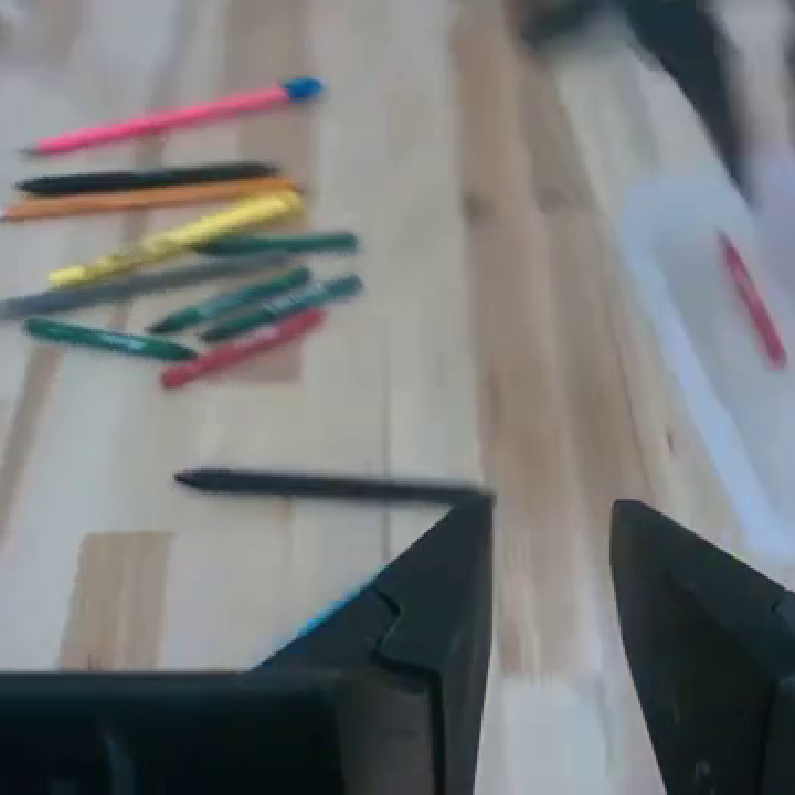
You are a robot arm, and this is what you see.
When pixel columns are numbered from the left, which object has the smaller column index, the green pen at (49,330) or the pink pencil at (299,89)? The green pen
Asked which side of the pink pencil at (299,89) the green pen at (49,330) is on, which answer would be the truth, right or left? Left
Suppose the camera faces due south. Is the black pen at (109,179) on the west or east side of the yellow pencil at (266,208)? East
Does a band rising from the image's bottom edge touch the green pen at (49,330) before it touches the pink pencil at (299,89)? Yes
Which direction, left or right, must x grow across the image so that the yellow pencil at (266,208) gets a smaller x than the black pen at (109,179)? Left
